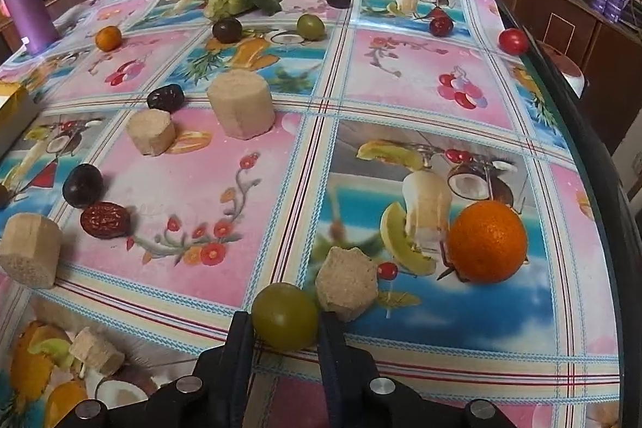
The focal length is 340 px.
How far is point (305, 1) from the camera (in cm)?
31.7
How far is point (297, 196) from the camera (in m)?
0.165
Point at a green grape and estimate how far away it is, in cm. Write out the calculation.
Location: (284, 315)
Endpoints: (276, 282), (293, 350)
Size in pixels = sqrt((293 - 276)^2 + (350 - 282)^2) = 70 px
Actual size ≈ 2.5 cm
Distance from the camera = focal length * actual size / size in pixels = 340 * 2.5 / 70 = 12.1 cm
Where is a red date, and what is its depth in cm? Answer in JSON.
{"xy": [106, 219], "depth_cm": 15.3}
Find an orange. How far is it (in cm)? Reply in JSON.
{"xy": [487, 241], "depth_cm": 11.0}
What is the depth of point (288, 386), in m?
0.118
